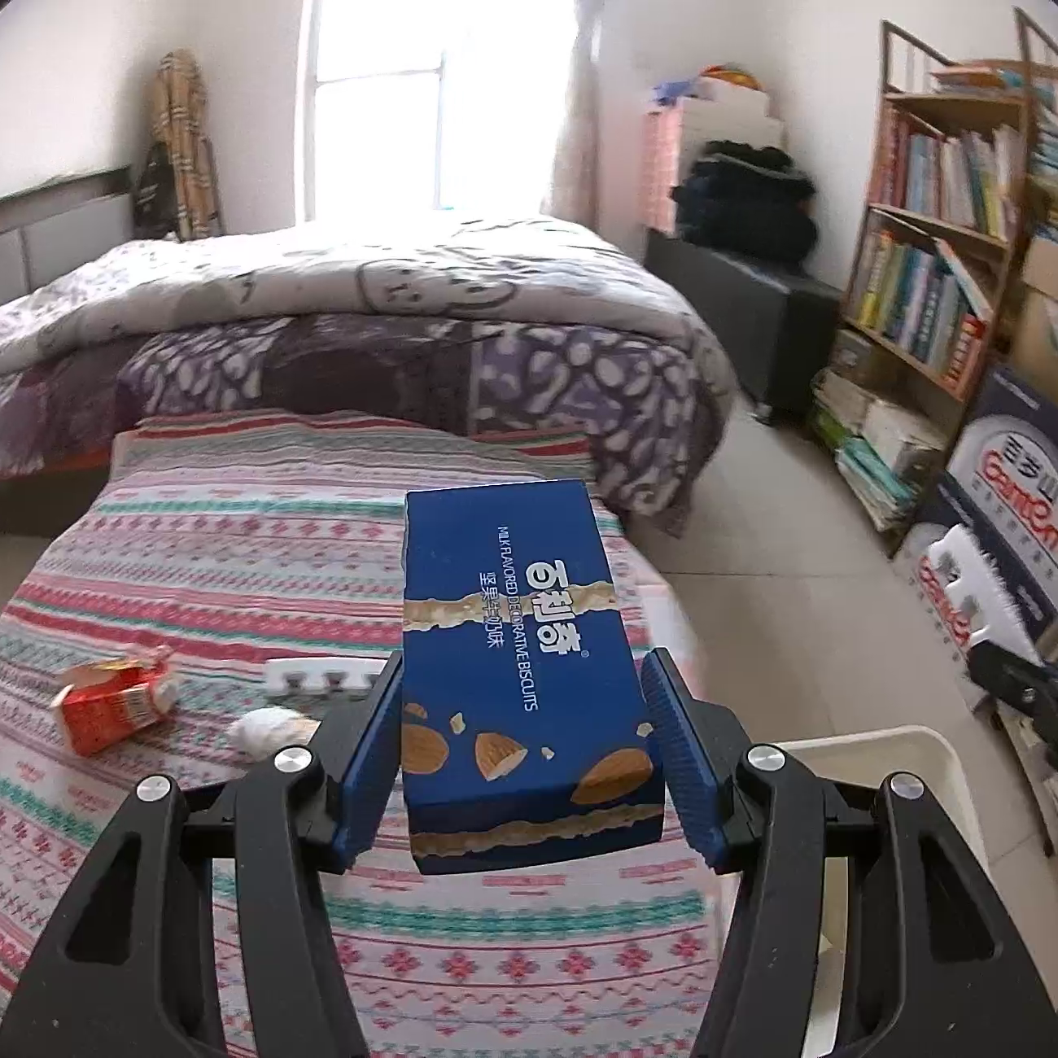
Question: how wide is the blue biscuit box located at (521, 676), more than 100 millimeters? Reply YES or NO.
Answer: NO

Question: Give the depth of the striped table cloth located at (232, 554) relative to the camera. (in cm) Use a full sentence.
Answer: The striped table cloth located at (232, 554) lies at roughly 36.9 centimeters from the camera.

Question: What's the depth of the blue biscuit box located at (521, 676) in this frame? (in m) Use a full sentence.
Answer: The depth of the blue biscuit box located at (521, 676) is 0.109 meters.

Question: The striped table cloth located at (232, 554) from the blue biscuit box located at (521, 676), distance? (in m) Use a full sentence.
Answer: Between the striped table cloth located at (232, 554) and the blue biscuit box located at (521, 676), the distance is 0.360 meters.

